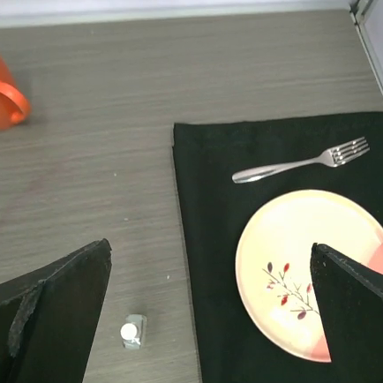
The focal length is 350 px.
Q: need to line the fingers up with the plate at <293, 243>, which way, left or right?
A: right
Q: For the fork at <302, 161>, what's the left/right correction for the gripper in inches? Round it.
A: right: 5
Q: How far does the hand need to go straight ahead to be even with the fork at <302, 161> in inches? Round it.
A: 11
